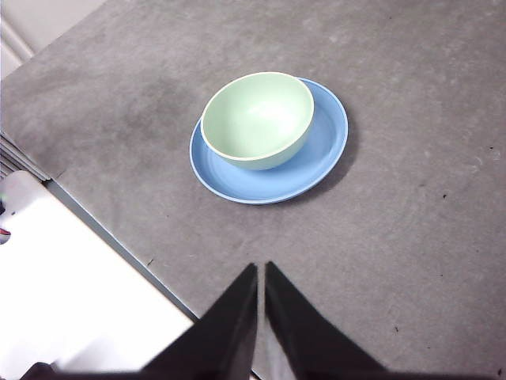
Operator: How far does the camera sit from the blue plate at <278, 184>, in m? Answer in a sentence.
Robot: The blue plate at <278, 184> lies at roughly 0.418 m from the camera.
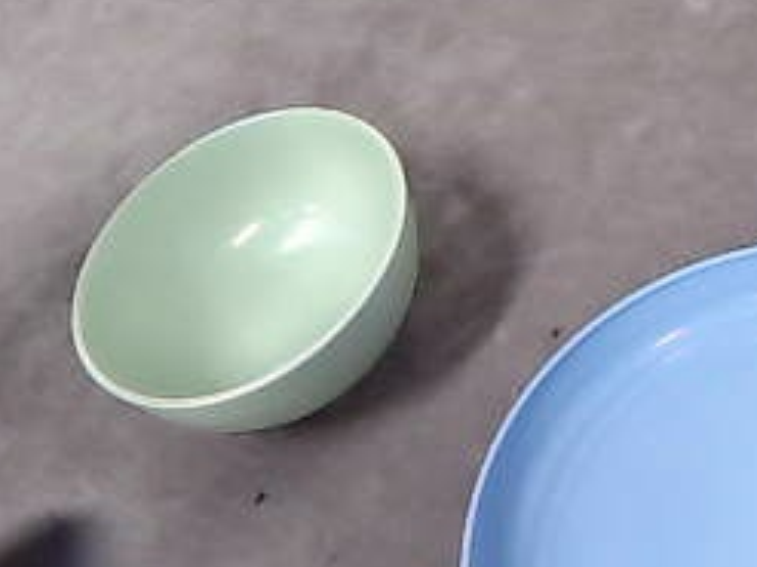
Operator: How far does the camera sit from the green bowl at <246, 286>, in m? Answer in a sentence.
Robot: The green bowl at <246, 286> lies at roughly 0.566 m from the camera.
